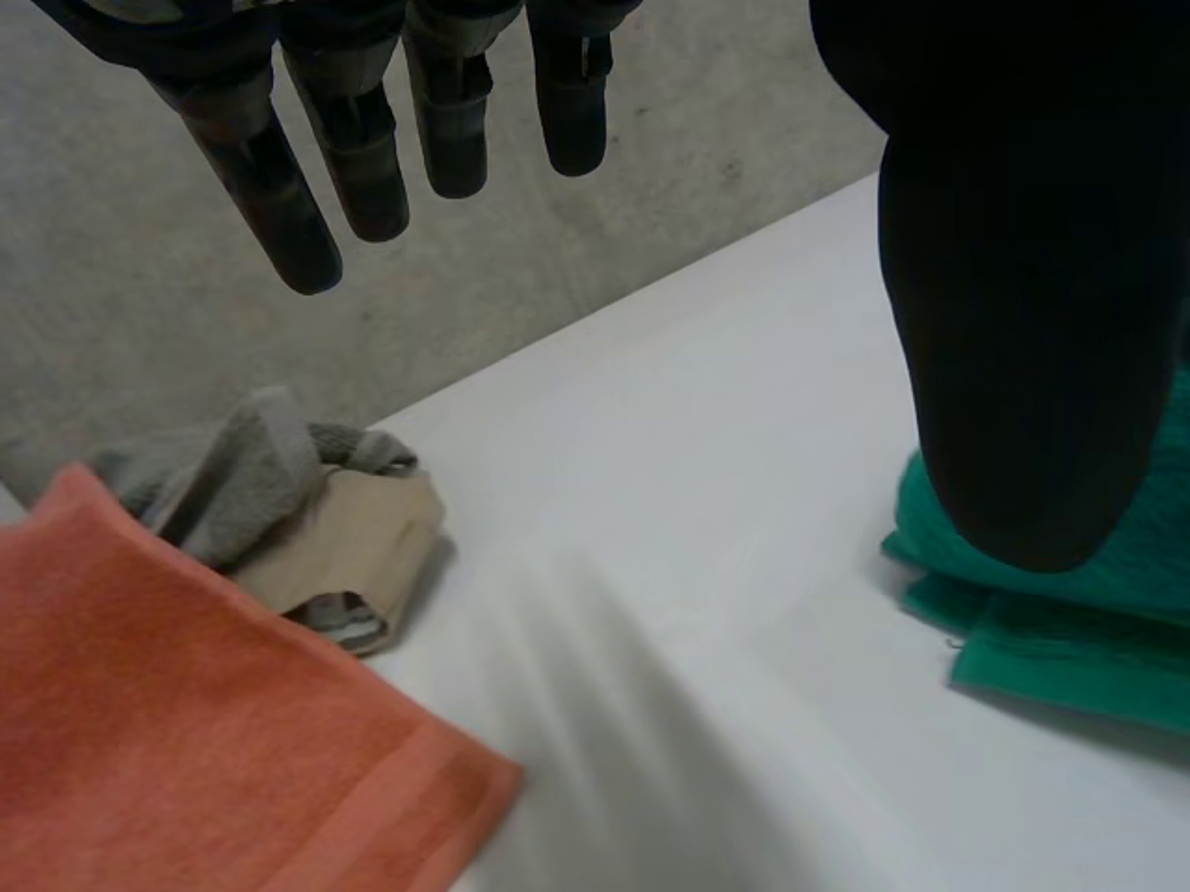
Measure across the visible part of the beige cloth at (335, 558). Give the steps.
Actual size ≈ 8.6 cm
Opposite edges: (303, 621), (379, 477)
Size in the image = √((379 − 303)² + (621 − 477)²) = 163 px
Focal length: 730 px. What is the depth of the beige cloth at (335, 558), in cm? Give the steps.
Distance from the camera = focal length × actual size / size in the image = 730 × 8.6 / 163 = 38.5 cm
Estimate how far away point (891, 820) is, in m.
0.205
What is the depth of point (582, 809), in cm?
24.7
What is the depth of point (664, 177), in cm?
78.0
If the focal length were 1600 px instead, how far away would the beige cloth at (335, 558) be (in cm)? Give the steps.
Distance from the camera = focal length × actual size / size in the image = 1600 × 8.6 / 163 = 84.4 cm
